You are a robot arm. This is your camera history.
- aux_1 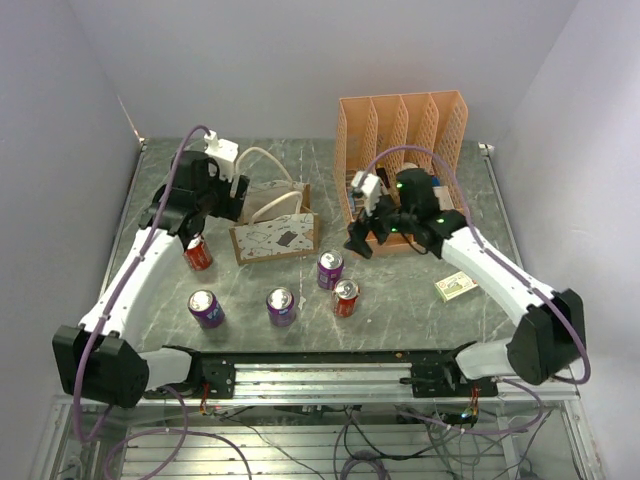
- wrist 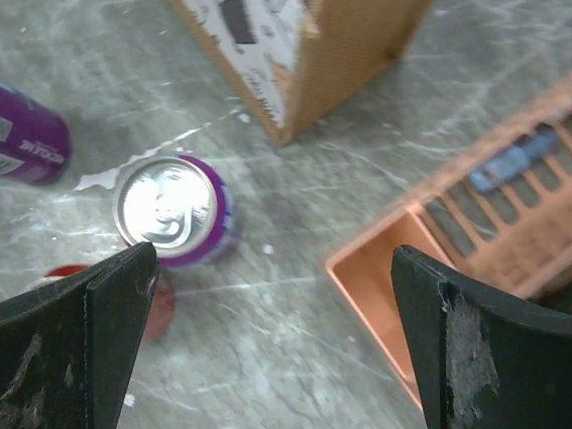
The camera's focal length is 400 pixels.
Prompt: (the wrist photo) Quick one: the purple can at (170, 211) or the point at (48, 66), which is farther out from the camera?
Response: point at (48, 66)

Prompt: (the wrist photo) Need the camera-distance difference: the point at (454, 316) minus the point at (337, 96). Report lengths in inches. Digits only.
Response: -8.5

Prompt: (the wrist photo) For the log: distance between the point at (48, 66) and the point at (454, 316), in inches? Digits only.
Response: 14.8

